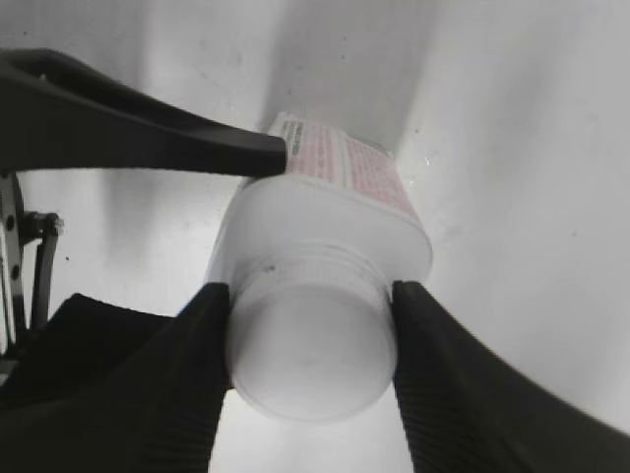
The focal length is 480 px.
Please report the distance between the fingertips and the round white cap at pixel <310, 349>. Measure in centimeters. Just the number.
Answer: 1.6
